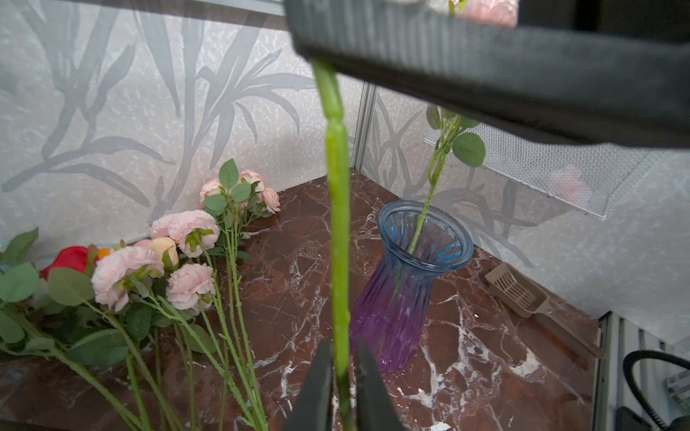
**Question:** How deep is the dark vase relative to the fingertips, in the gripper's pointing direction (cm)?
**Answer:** 16.6cm.

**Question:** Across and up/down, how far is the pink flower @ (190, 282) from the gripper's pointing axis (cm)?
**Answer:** Left 21.7cm and down 14.9cm.

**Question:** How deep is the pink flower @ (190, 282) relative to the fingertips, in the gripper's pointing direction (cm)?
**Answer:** 21.1cm.

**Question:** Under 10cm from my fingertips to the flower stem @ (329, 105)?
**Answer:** Yes.

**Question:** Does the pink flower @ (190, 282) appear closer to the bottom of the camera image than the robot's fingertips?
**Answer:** No.

